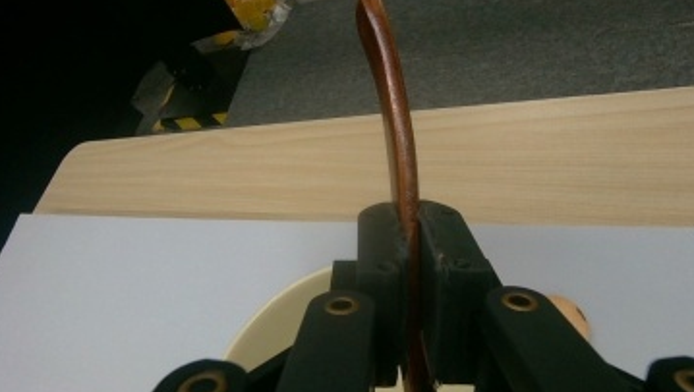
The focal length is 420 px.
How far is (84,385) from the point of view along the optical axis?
0.857 ft

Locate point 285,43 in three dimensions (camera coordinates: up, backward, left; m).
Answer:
(0.525, -1.468, 0.211)

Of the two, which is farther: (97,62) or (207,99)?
(207,99)

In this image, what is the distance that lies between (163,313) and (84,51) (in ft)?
4.200

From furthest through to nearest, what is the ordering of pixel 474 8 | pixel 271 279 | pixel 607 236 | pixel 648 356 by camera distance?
pixel 474 8
pixel 271 279
pixel 607 236
pixel 648 356

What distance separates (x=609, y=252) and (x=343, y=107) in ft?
3.546

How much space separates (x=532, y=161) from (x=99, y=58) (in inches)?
55.87

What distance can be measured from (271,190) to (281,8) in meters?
1.417

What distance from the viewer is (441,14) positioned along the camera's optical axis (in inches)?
49.24

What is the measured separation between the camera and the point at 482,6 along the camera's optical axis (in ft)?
3.945

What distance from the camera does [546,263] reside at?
0.606 feet

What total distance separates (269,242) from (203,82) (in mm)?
1387

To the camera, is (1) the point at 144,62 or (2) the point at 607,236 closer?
(2) the point at 607,236

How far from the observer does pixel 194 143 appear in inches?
14.41

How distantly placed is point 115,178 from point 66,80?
103.4 cm

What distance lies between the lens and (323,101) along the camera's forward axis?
1.256 meters

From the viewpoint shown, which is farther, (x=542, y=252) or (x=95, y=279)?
(x=95, y=279)

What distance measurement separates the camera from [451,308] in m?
0.072

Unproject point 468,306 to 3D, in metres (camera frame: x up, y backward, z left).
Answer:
(-0.019, -0.072, -0.021)

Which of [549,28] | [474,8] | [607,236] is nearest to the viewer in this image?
[607,236]

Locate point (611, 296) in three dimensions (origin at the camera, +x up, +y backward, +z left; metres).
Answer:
(-0.042, -0.168, -0.110)

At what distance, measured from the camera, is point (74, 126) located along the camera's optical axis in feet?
3.973

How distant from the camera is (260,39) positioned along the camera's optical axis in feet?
4.990
